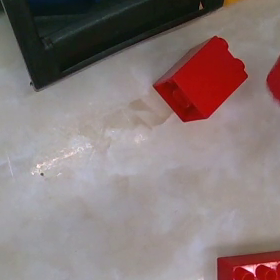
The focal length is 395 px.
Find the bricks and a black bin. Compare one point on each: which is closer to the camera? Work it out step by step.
Bricks: at (201, 79), depth ≈ 22.4 cm
Black bin: at (106, 29), depth ≈ 20.2 cm
Comparison: 20.2 < 22.4
Closer to the camera: black bin
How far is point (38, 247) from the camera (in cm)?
22.9
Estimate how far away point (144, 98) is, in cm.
24.8
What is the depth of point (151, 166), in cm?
24.8
